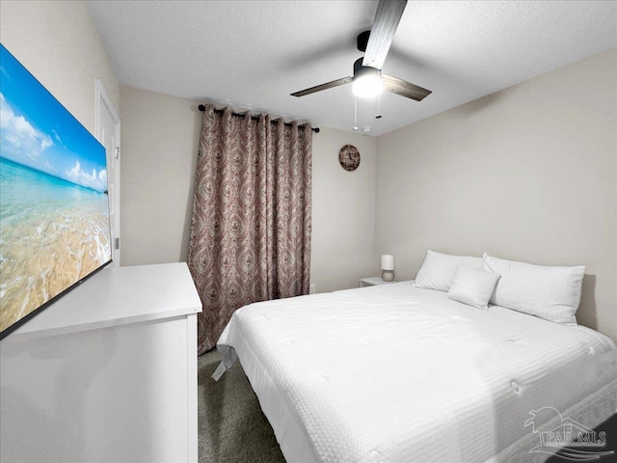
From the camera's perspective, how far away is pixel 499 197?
249 centimetres

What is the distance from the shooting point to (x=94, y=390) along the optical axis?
729 mm

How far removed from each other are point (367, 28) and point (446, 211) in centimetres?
206

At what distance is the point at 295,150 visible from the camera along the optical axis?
316 cm

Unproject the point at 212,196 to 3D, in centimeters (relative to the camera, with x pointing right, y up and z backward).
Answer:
(-101, 37, -276)

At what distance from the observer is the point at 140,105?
2.52m

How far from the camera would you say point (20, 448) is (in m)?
0.64

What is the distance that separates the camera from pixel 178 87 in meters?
2.46

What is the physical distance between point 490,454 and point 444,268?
1.82 metres

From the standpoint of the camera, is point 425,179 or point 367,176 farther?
point 367,176

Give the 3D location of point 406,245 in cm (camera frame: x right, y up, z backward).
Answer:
(129, -18, -346)

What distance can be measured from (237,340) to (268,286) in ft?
3.62

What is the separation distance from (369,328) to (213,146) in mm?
2313

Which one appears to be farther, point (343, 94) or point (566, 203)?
point (343, 94)

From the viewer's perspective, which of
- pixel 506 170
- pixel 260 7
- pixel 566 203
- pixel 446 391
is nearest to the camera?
pixel 446 391

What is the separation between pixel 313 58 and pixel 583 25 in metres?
1.70

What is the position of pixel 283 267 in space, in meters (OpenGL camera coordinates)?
(-0.29, -0.42, -3.09)

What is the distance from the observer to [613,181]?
1831 millimetres

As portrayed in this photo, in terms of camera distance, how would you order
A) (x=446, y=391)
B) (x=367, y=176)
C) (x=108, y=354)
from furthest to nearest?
(x=367, y=176) → (x=446, y=391) → (x=108, y=354)

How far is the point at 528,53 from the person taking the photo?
191 centimetres

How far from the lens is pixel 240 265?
292cm

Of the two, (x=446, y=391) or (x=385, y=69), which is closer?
(x=446, y=391)

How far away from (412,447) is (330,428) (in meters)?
0.28
